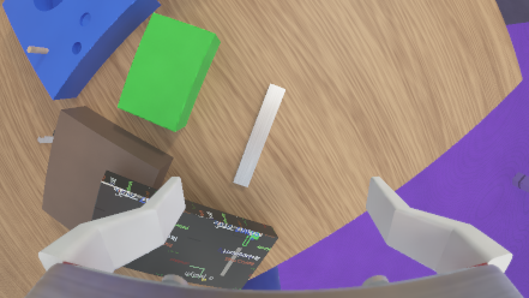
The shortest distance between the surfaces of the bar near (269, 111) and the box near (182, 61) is 1.7 in.
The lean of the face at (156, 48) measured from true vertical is 90 degrees.
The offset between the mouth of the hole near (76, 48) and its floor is 0.3 in.
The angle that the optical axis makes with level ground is 77 degrees.
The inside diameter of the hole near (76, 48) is 0.4 in.
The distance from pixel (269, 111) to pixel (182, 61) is 2.7 in.
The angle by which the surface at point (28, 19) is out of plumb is 90 degrees.
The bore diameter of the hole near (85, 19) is 0.4 in.
